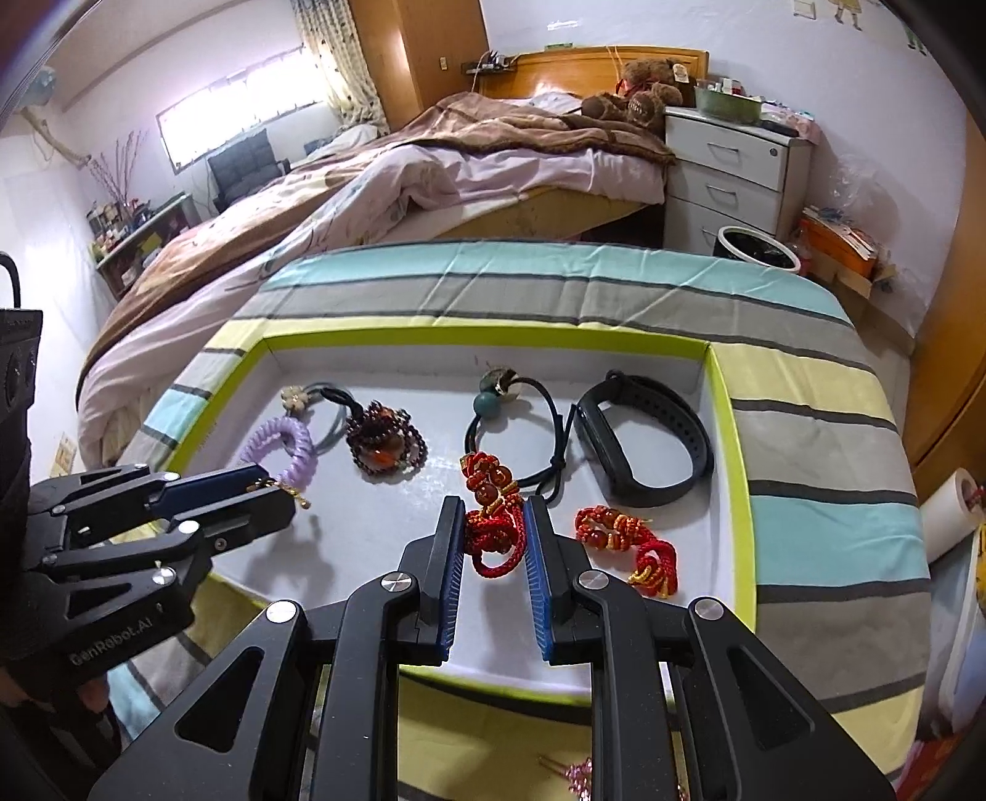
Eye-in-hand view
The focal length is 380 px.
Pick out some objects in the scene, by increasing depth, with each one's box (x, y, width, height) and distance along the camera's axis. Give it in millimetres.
1. black cord bracelet: [464, 370, 110, 133], 158 mm
2. white and green tray: [171, 326, 584, 376], 159 mm
3. black fitness tracker: [576, 370, 138, 138], 165 mm
4. purple coil hair tie: [240, 417, 77, 75], 200 mm
5. white drawer cabinet: [664, 108, 149, 145], 754 mm
6. bed: [77, 47, 631, 420], 771 mm

